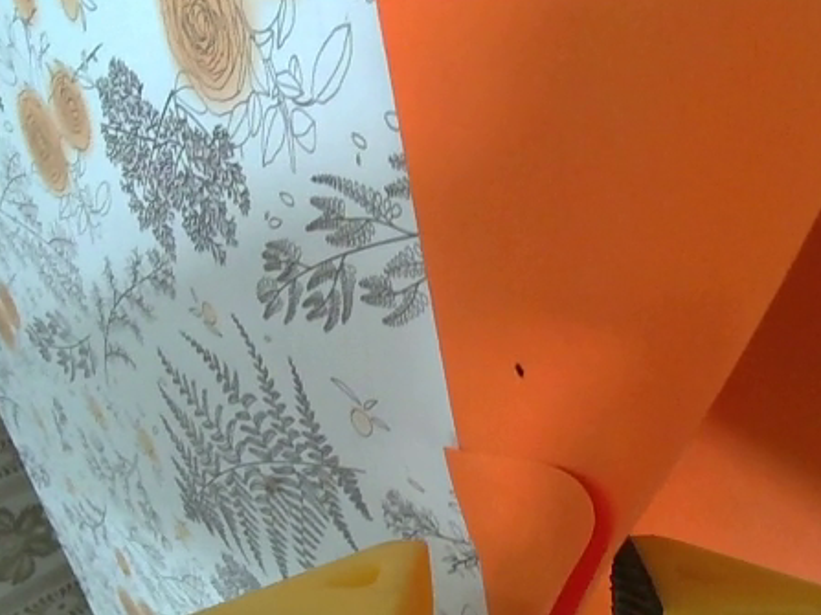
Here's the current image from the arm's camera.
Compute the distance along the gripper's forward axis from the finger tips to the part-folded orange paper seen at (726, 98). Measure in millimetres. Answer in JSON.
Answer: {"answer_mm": 24}
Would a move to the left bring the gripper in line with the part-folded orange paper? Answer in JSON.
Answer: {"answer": false}
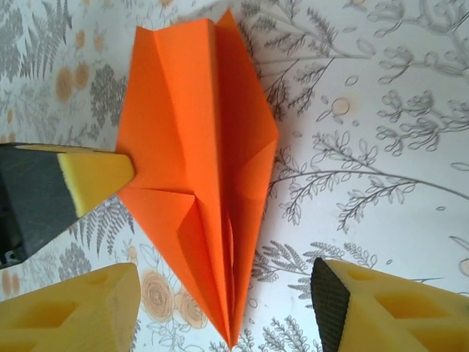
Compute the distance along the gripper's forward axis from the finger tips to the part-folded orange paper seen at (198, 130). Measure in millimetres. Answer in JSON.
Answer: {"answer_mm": 101}
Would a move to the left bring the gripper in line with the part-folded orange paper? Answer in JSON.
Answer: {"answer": true}
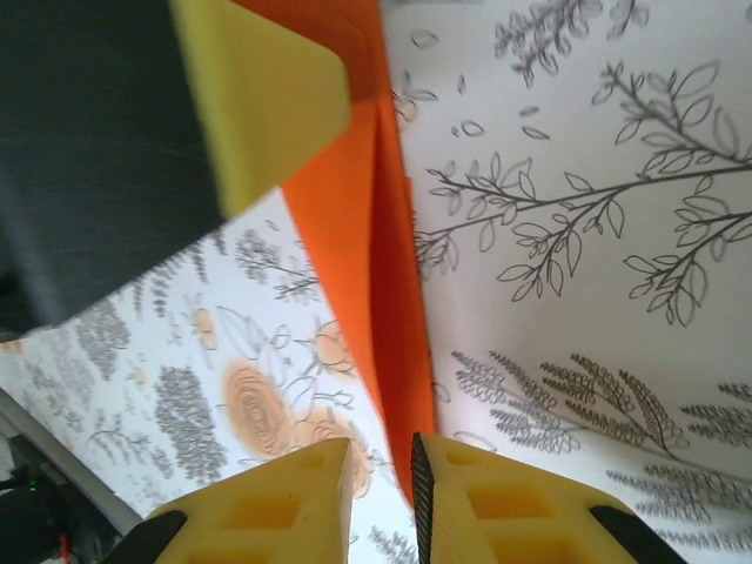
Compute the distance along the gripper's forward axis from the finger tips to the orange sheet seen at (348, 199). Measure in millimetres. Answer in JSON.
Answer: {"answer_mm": 50}
